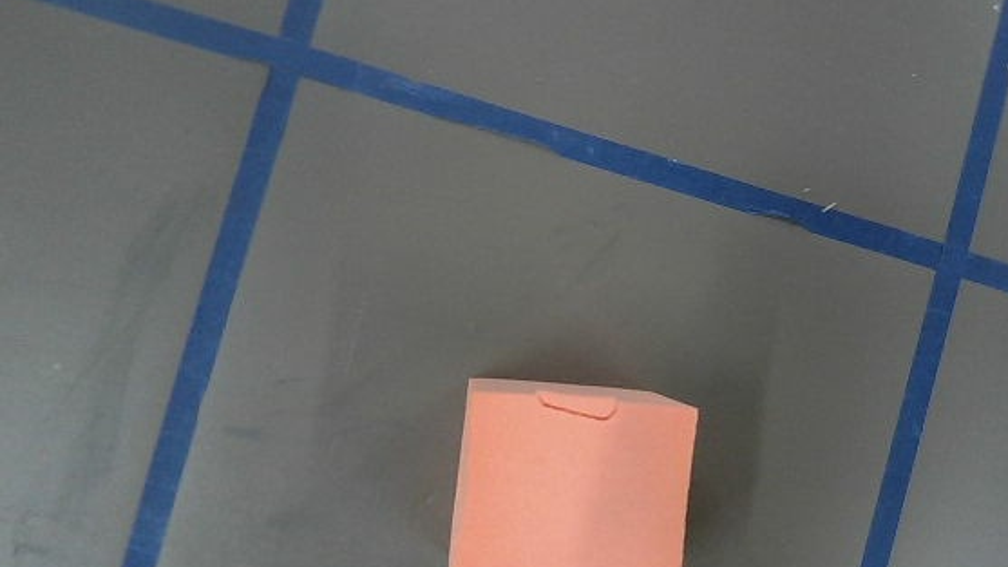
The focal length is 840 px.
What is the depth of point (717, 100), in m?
0.286
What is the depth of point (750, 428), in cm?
29.0
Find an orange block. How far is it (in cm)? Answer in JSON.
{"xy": [572, 470], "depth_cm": 22.3}
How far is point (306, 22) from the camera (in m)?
0.267
